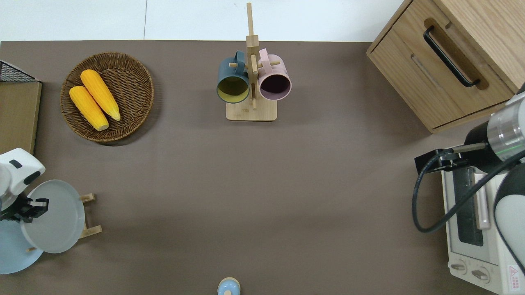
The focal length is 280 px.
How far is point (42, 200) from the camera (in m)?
0.61
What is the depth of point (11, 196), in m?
0.50
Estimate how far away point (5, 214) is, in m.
0.53
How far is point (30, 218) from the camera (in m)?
0.65
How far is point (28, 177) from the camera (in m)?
0.52
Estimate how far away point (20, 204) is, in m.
0.55
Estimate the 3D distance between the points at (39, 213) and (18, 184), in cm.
14.1
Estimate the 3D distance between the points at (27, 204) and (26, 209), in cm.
1.7
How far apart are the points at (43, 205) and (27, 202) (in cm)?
3.3
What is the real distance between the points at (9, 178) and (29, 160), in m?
0.06
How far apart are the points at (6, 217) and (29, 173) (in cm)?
10.5
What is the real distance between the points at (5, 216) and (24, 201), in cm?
3.7
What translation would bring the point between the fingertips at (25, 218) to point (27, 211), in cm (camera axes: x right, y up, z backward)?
3.4, 2.4, 3.5
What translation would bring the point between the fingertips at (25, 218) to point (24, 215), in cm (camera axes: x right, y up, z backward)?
4.4, 2.1, 5.5
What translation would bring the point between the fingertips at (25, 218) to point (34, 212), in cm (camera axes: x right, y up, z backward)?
5.6, 2.3, 4.4
